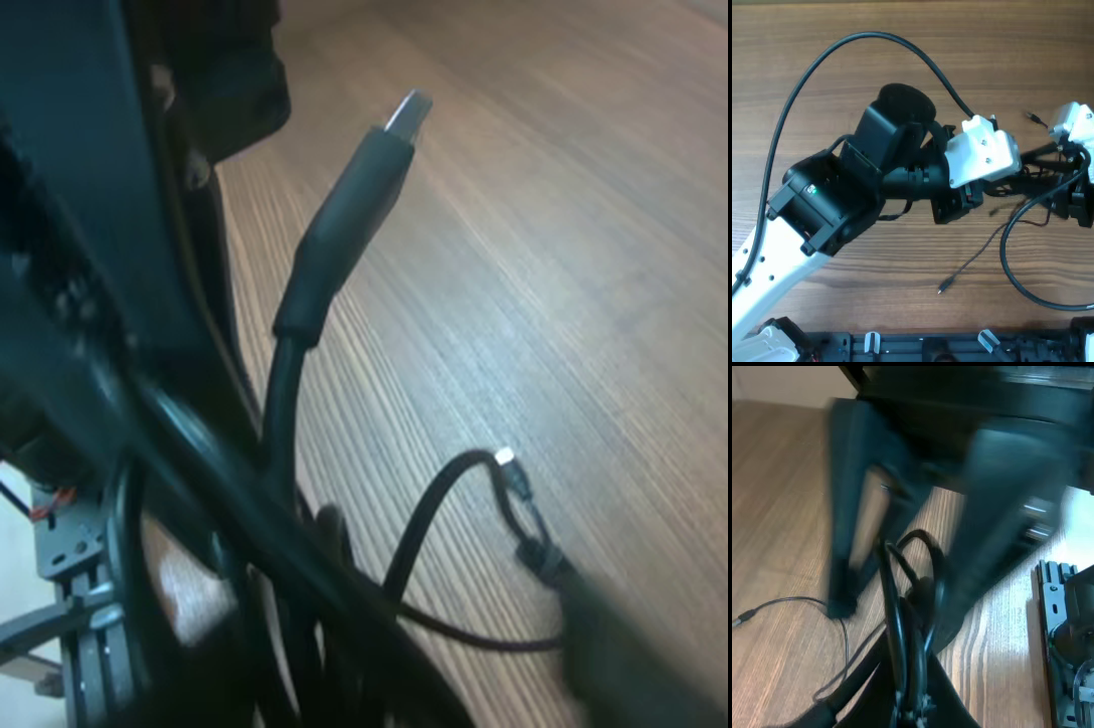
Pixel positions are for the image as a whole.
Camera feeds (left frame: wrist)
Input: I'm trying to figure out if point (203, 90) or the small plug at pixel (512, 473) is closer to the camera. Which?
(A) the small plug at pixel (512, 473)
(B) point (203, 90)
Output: (B)
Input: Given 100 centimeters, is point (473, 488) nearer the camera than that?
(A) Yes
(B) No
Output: (A)
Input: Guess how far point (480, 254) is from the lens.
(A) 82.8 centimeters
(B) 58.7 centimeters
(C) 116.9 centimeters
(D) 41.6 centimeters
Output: (B)
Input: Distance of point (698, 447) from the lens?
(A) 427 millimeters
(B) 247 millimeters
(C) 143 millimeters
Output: (A)
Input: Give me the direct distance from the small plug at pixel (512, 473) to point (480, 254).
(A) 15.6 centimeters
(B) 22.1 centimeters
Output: (B)
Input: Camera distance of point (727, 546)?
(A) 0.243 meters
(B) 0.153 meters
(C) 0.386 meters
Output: (C)
